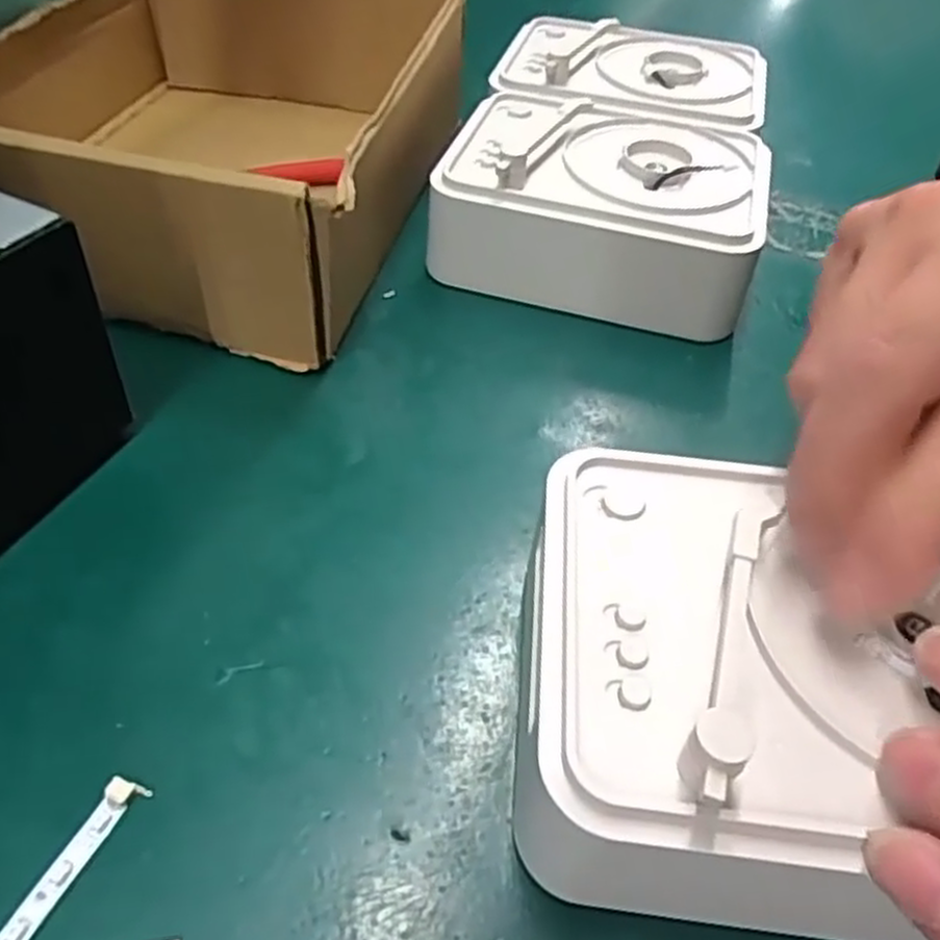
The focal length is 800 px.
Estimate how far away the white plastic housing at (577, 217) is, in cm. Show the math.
Endpoints: (429, 180), (763, 246)
Actual size ≈ 14.1 cm
Apparent size = √((763 − 429)² + (246 − 180)²) = 340 px
Distance = focal length × actual size / apparent size = 800 × 14.1 / 340 = 33.2 cm
